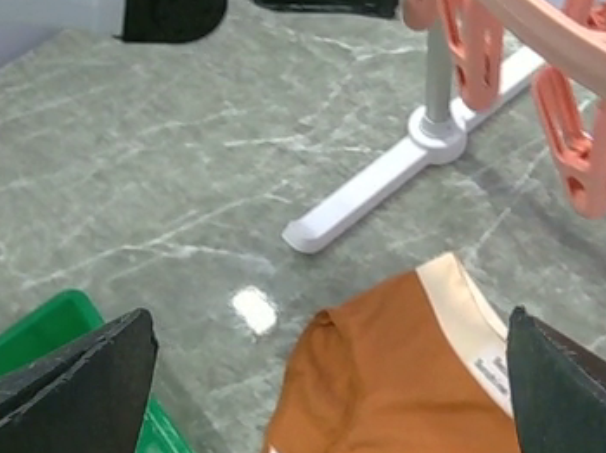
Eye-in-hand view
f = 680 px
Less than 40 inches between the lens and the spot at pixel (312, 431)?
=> yes
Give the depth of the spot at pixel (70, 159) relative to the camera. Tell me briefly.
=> Depth: 29.9 inches.
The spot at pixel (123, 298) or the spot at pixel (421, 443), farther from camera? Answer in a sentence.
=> The spot at pixel (123, 298), it's more distant.
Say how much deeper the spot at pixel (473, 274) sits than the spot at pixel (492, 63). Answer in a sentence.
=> My estimate is 13.4 inches.
